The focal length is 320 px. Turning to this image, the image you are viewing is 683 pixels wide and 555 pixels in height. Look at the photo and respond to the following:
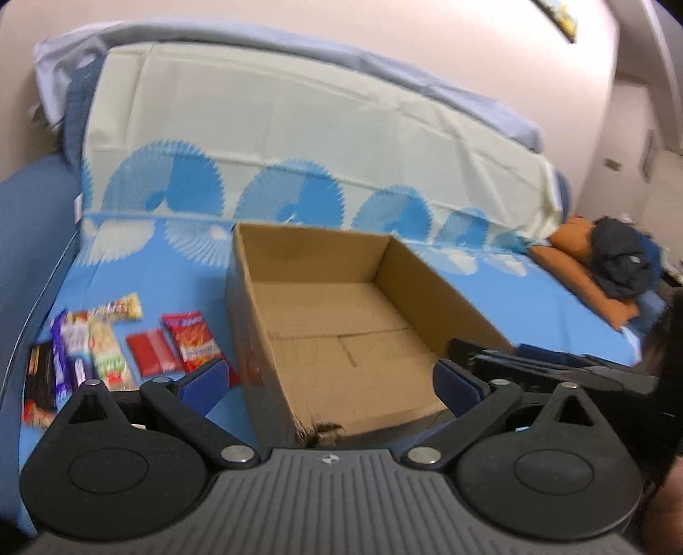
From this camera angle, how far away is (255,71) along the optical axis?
57.1 centimetres

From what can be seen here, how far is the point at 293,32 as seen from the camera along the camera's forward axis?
580 mm

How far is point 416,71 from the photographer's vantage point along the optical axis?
77.8 centimetres

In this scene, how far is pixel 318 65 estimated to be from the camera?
0.63 metres

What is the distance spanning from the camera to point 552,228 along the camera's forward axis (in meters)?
1.17

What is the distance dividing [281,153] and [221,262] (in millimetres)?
285

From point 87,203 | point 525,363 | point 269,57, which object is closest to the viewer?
point 525,363

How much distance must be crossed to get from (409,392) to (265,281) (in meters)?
0.29

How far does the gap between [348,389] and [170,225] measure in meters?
0.51

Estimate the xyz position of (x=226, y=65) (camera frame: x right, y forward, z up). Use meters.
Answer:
(-0.231, 0.539, 0.474)

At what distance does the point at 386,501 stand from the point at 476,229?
1116mm

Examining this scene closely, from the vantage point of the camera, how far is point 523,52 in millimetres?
901

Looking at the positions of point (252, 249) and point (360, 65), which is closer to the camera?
point (252, 249)

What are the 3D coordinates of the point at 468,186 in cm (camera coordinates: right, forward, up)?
(43.9, 93.2, 32.1)

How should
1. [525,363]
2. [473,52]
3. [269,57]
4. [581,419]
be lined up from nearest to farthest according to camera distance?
1. [581,419]
2. [525,363]
3. [269,57]
4. [473,52]

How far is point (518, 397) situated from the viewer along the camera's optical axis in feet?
0.26

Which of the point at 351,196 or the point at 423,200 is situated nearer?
the point at 351,196

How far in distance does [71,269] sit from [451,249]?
101.2 centimetres

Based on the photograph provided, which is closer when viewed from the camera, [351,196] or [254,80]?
[254,80]

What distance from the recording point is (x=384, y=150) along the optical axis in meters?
0.77

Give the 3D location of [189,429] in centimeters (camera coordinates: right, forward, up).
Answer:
(-3.6, 6.9, -3.7)

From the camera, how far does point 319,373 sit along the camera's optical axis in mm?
391

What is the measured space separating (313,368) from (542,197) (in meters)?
1.30
